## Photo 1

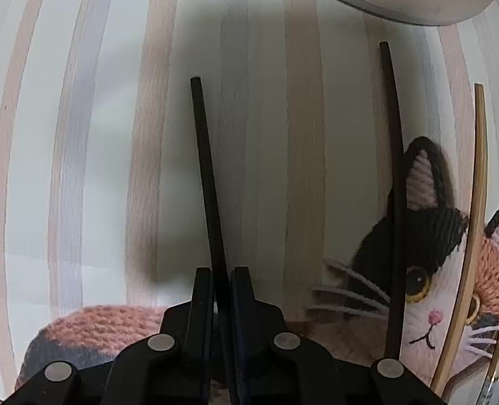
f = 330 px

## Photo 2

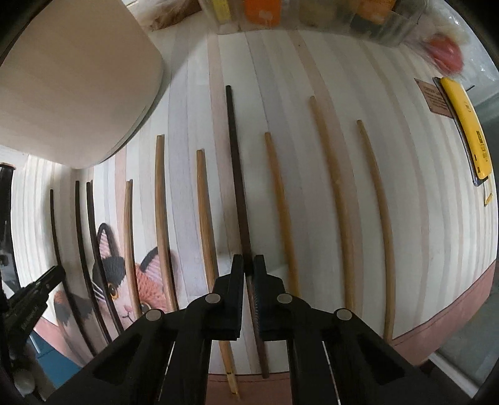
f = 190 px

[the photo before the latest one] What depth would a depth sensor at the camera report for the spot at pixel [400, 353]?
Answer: 13.2 cm
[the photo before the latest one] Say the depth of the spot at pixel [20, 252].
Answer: 12.9 cm
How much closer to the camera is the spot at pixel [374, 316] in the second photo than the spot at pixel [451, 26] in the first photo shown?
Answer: 2.3 cm
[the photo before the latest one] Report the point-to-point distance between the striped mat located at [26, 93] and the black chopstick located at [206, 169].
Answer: 10.2 cm
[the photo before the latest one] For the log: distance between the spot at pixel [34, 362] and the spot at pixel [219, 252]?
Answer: 10.8 cm
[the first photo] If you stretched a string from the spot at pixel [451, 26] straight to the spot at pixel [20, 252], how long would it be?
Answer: 25.2 cm
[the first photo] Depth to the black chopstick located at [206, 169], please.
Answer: 13.0 cm
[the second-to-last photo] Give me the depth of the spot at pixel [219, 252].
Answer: 12.8 cm
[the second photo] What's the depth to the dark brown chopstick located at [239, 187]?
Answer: 12.7 cm
